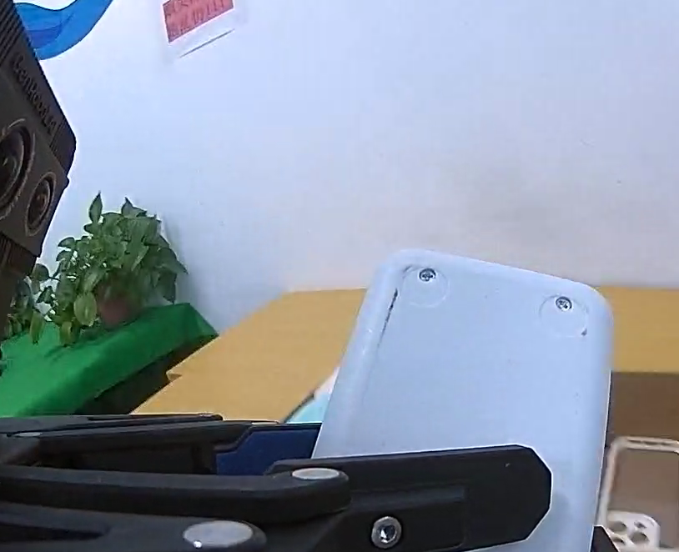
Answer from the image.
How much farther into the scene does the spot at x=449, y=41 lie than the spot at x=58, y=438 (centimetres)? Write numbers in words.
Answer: seventy centimetres
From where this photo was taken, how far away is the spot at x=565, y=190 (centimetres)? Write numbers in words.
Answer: seventy-eight centimetres
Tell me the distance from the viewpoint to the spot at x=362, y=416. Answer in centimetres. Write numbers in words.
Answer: eleven centimetres
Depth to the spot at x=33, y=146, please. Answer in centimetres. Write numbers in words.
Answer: eleven centimetres
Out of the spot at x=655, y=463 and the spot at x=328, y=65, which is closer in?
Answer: the spot at x=655, y=463
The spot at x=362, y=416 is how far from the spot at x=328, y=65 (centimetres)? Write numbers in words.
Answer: ninety-three centimetres
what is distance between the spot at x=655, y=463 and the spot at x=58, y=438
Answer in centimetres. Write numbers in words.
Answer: forty-three centimetres
